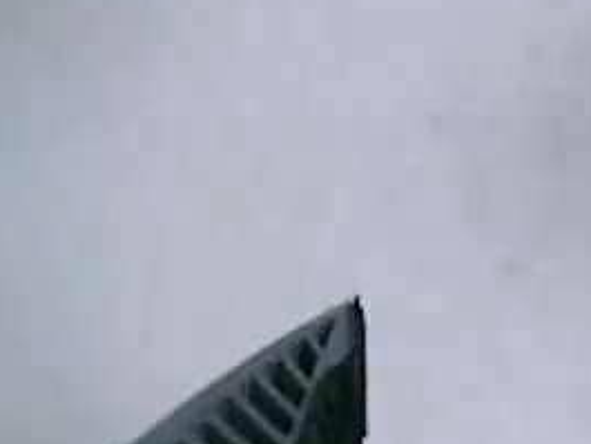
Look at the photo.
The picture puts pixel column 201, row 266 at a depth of 30.0 centimeters.
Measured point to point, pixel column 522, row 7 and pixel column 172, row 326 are 13.7 centimeters apart.
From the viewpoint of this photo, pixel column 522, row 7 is 27.6 centimeters away.
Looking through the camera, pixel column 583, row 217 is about 27.6 centimeters away.
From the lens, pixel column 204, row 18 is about 29.5 centimeters away.
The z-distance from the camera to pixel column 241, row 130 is 29.5 centimeters.
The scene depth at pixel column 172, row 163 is 29.9 centimeters.
